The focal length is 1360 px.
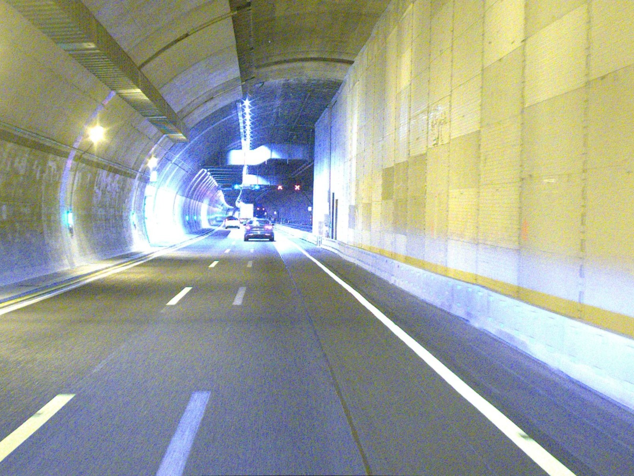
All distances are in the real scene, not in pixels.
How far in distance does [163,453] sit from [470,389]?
4.16 metres

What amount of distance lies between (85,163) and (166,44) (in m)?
4.81

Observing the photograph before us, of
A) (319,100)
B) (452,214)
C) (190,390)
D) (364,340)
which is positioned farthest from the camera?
(319,100)

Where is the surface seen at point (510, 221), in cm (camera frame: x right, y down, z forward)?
(310, -25, 2174)

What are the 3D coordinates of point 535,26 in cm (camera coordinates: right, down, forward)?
(324, -311, 2018)

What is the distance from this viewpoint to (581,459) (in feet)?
28.6

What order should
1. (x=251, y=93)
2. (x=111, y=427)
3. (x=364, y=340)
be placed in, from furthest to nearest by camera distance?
(x=251, y=93) > (x=364, y=340) > (x=111, y=427)

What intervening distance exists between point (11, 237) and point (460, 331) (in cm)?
1315

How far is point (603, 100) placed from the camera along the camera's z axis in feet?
51.7

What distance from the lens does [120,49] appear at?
2995 cm

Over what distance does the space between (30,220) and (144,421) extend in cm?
2143

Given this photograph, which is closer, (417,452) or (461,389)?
(417,452)

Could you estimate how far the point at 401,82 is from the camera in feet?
139

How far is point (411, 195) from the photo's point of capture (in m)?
38.3

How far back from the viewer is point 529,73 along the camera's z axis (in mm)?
20454

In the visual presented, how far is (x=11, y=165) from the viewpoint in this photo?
92.9 ft

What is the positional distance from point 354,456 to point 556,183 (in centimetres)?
1014

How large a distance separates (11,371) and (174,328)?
5.44 m

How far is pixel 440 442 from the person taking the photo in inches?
366

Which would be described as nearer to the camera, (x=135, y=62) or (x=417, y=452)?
(x=417, y=452)

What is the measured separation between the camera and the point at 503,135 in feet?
74.5

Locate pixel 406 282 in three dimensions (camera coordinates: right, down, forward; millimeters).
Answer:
(1991, 983, 30318)

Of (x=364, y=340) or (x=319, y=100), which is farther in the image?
(x=319, y=100)
